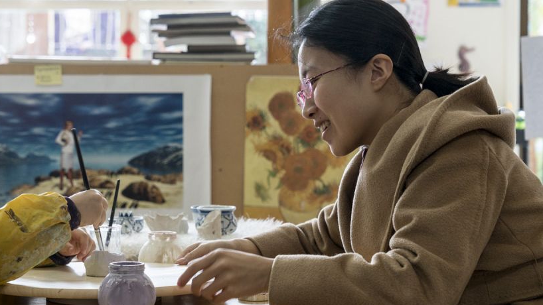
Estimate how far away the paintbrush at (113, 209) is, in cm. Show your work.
Opposite edges: (119, 179), (106, 247)
Physical span parallel to the image plane ≈ 11.6 cm
Apparent span = sqrt((119 - 106)^2 + (247 - 179)^2) = 69 px
Focal length ≈ 830 px
Depth = focal length * physical span / apparent span = 830 * 11.6 / 69 = 139.5 cm
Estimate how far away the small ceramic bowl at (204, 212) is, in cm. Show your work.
Opposite edges: (192, 219), (236, 220)
Physical span parallel to the image plane ≈ 10.8 cm
Apparent span = sqrt((236 - 192)^2 + (220 - 219)^2) = 44 px
Depth = focal length * physical span / apparent span = 830 * 10.8 / 44 = 203.7 cm
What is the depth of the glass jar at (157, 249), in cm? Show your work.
Opposite edges: (140, 249), (182, 249)
Physical span parallel to the image plane ≈ 7.8 cm
Apparent span = 182 - 140 = 42 px
Depth = focal length * physical span / apparent span = 830 * 7.8 / 42 = 154.1 cm
